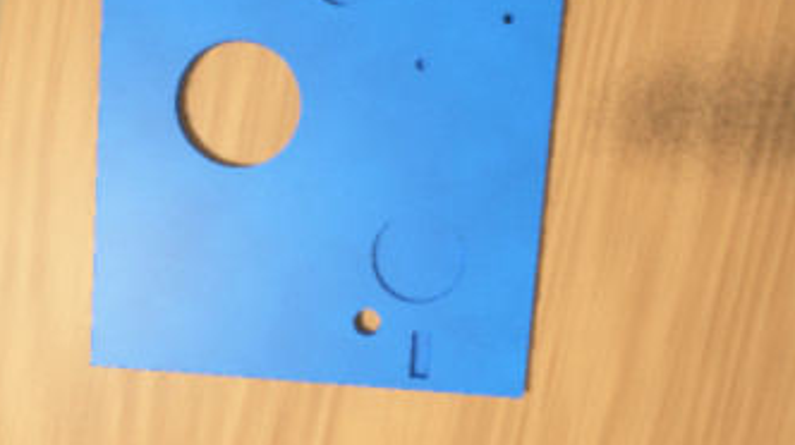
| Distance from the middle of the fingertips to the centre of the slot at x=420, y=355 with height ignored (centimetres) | 5.4 |
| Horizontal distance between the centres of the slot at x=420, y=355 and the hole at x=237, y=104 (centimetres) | 12.8 |
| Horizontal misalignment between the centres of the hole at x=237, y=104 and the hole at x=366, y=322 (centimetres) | 10.4 |
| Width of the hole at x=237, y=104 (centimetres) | 5.2 |
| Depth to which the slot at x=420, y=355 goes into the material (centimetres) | 0.6 |
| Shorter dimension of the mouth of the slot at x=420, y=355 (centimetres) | 0.8 |
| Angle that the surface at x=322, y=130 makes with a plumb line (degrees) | 90 |
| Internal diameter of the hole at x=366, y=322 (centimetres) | 1.2 |
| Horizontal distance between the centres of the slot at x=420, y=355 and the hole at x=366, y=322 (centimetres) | 2.6 |
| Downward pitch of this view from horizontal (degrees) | 85 |
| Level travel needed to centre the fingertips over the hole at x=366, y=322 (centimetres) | 3.0 |
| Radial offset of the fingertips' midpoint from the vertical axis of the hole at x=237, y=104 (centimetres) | 7.5 |
